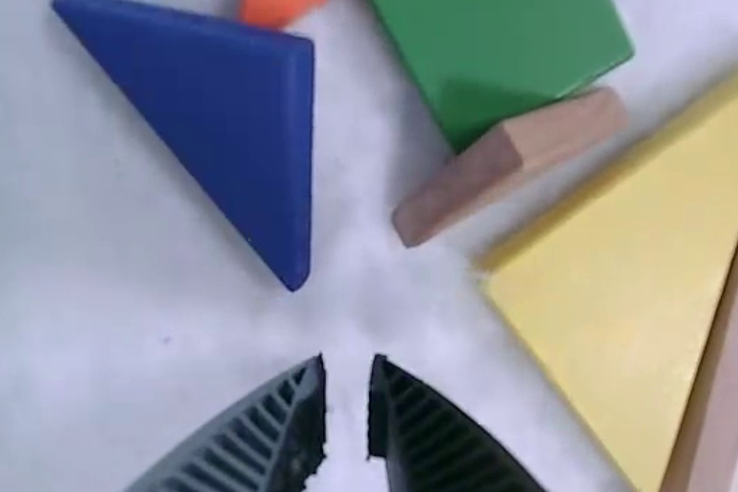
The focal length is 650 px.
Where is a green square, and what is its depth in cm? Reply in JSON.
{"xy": [498, 13], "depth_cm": 10.8}
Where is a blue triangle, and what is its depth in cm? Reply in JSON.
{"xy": [213, 115], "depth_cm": 10.9}
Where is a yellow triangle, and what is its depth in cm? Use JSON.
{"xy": [636, 278], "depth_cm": 12.1}
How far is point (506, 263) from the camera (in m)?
0.12
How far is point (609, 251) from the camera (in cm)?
11.9
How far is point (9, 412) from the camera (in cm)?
14.1
